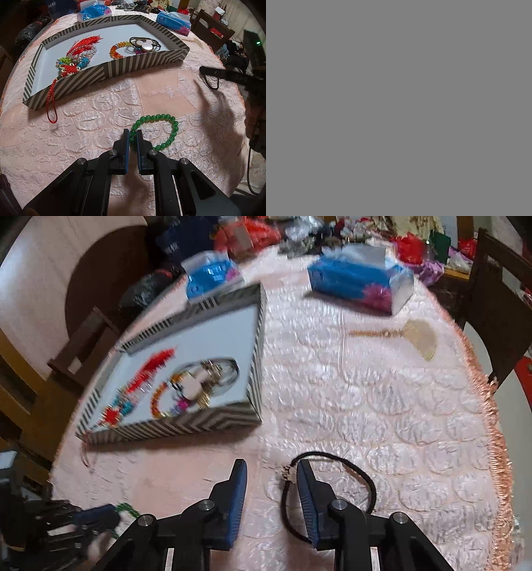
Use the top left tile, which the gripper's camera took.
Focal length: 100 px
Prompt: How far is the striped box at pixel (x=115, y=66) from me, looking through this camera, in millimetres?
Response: 136 millimetres

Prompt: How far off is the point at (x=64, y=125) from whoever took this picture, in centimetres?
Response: 12.3 centimetres

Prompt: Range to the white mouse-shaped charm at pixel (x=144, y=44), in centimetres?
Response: 18.1 centimetres

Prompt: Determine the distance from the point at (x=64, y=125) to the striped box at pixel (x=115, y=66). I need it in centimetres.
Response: 11.2 centimetres

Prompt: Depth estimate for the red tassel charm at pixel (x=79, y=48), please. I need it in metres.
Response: 0.181 metres

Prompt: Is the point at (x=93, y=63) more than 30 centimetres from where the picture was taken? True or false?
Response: false

